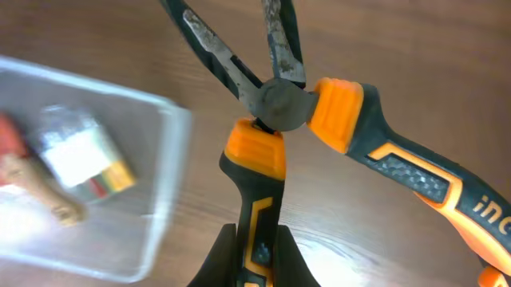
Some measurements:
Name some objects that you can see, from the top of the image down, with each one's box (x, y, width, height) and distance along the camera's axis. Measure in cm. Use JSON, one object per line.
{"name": "white plastic bin", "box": [0, 57, 191, 226], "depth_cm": 35.6}
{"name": "wooden handled tool", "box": [0, 114, 83, 112], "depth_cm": 32.7}

